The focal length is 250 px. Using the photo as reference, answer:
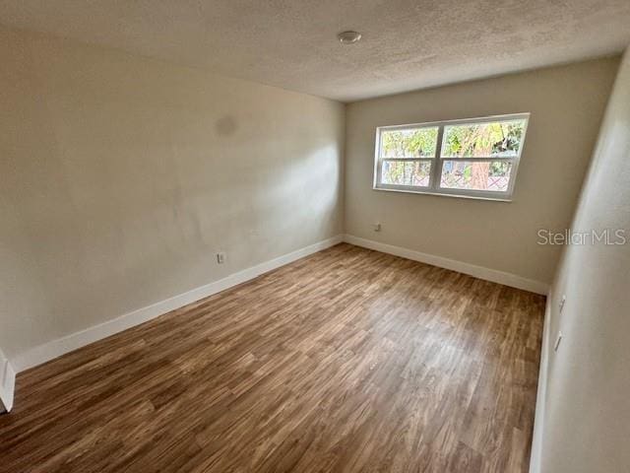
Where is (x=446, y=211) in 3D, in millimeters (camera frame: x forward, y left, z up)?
(3352, -1736, 332)

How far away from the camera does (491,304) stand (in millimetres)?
2631

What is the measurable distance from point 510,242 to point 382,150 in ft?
6.94

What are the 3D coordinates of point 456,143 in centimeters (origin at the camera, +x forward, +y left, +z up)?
(319, -177, 117)

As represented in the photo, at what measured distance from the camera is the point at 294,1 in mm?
1377

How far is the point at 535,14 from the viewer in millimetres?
1510

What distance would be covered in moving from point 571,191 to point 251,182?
10.9ft

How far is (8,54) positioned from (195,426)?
257 cm

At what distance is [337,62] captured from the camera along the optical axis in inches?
88.7

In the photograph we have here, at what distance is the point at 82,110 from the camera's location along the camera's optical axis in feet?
6.19

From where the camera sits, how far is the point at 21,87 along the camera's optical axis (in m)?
1.66

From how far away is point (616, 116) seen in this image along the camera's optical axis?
1.62 meters

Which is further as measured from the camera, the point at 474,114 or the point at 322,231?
the point at 322,231

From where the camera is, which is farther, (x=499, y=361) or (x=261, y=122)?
(x=261, y=122)

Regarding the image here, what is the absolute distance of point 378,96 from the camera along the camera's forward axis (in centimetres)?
358

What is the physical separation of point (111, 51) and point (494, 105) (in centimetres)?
361

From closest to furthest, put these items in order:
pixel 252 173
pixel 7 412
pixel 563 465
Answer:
pixel 563 465, pixel 7 412, pixel 252 173

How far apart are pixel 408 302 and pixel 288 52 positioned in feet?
8.42

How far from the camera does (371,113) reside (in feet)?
12.5

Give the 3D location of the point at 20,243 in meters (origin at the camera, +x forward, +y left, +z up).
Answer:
(1.78, 2.07, -0.05)

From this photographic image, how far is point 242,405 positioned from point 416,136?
12.0ft

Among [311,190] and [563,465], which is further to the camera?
[311,190]

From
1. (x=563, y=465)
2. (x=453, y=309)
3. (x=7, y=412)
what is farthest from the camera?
(x=453, y=309)
